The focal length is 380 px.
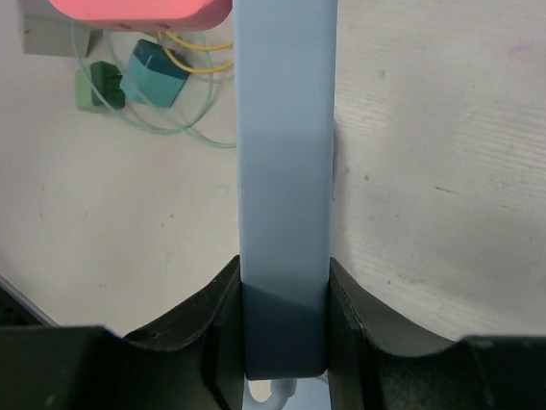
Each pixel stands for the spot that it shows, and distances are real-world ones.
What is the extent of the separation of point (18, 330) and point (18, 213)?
56.7 cm

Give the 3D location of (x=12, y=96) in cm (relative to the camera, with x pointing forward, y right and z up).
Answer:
(51.0, -34.1, 14.1)

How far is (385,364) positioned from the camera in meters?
0.06

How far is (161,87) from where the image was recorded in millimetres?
319

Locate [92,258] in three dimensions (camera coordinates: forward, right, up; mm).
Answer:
(414, -195, -58)

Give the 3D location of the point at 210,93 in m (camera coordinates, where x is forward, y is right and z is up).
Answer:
(0.316, -0.051, 0.091)

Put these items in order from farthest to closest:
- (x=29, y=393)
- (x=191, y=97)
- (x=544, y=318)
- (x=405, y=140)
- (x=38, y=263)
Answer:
(x=38, y=263) → (x=191, y=97) → (x=405, y=140) → (x=544, y=318) → (x=29, y=393)

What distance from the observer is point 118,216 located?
388 mm

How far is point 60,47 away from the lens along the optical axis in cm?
39.5

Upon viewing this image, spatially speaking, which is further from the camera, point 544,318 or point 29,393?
point 544,318

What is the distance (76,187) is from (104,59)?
0.463ft

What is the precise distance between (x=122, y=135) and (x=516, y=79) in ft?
1.10

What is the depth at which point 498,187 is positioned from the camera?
7.92 inches

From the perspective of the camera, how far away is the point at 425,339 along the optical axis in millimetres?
73

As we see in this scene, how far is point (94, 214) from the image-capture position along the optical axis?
0.41 m

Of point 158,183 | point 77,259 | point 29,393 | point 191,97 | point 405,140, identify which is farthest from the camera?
point 77,259

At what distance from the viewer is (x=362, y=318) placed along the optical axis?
0.09m

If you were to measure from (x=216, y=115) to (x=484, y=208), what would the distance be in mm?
211

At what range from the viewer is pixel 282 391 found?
13.3 cm

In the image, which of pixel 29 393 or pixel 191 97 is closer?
pixel 29 393

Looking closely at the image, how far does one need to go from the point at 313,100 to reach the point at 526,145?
0.16m

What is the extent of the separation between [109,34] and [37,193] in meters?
0.22

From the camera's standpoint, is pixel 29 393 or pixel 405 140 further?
pixel 405 140
